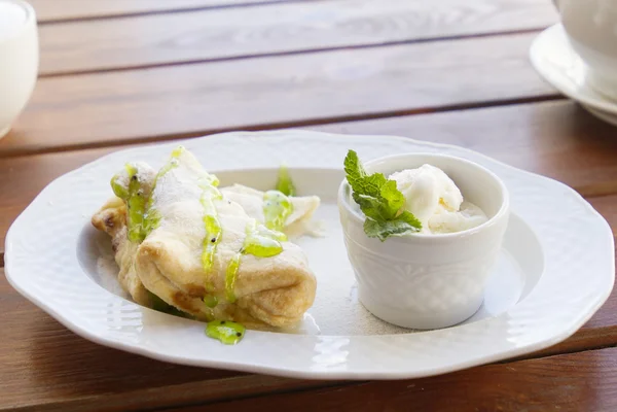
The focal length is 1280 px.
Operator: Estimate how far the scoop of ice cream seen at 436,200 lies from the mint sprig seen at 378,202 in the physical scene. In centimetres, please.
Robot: About 2.9 cm
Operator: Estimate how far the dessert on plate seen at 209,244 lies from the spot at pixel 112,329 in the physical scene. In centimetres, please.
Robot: About 6.1 cm
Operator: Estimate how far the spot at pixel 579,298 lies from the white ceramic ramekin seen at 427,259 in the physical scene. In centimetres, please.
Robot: About 7.3 cm
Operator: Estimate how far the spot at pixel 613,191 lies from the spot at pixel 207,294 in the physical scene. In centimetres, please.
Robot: About 26.5 cm
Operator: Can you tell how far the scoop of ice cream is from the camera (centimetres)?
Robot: About 60.3 cm
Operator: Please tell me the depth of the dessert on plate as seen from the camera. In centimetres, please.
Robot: About 60.3 cm
